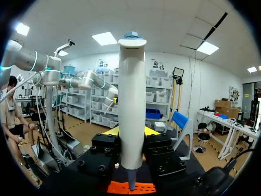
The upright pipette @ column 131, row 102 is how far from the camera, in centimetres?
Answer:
7.4cm
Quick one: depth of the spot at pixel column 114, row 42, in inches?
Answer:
87.8in
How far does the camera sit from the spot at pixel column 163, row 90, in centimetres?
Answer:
194.0cm
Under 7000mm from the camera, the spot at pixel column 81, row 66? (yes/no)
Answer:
yes
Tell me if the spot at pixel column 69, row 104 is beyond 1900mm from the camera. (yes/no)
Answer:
yes
